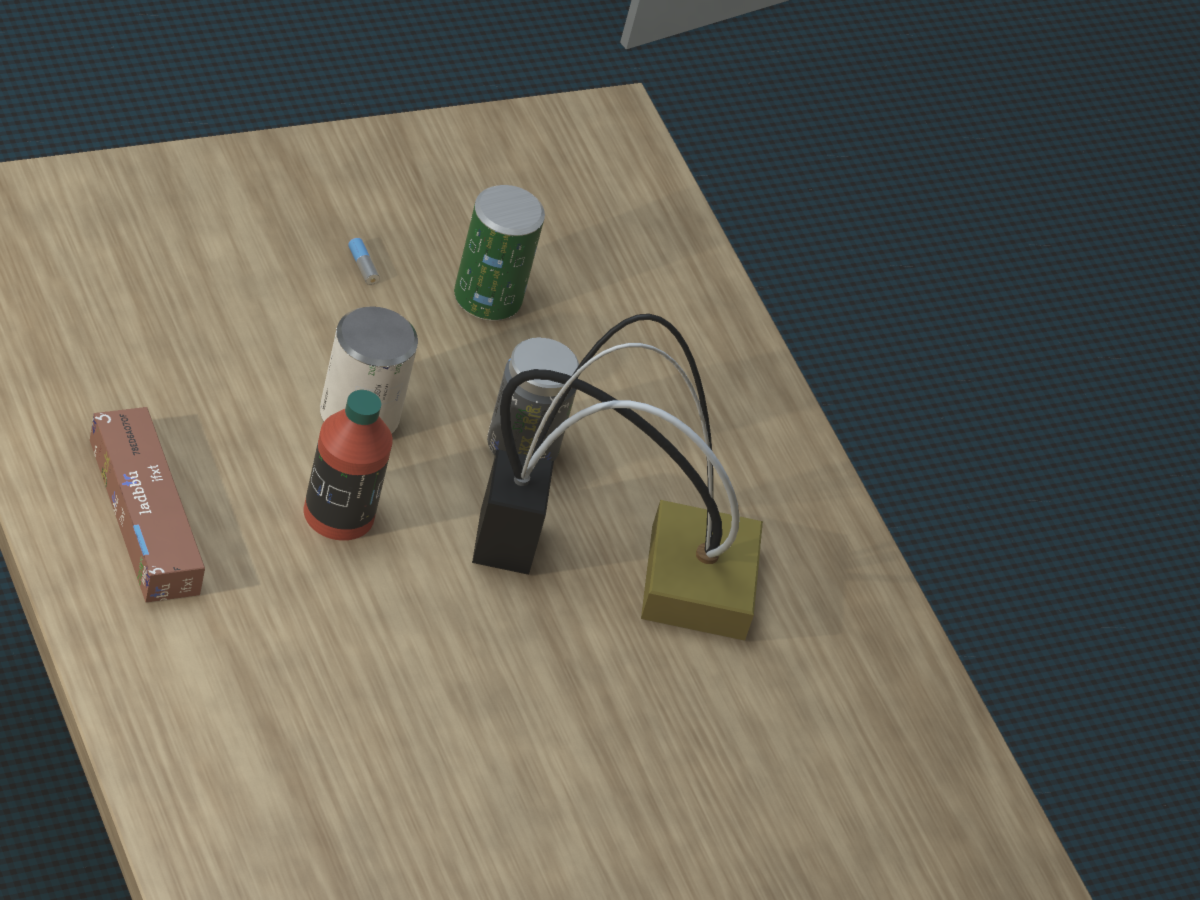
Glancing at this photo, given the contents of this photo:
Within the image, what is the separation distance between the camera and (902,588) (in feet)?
11.910

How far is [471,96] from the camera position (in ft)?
16.314

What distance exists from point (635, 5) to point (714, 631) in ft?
5.461

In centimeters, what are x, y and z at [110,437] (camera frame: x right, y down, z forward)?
(-43.2, -1.1, 351.2)

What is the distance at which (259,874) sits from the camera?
3.270m

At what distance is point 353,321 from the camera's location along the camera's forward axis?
356.6 cm

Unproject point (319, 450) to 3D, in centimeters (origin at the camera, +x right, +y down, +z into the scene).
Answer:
(-24.5, 0.0, 348.0)

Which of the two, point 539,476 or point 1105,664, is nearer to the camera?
point 539,476

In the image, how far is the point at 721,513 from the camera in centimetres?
359.4

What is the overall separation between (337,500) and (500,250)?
32.8 cm

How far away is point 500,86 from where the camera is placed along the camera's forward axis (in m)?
4.996

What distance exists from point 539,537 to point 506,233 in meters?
0.321

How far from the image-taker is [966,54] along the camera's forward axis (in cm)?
522.1

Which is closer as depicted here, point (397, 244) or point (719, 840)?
point (719, 840)

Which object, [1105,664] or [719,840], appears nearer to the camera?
[719,840]

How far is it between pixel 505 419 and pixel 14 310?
503 millimetres

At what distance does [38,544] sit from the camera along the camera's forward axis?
3462 millimetres
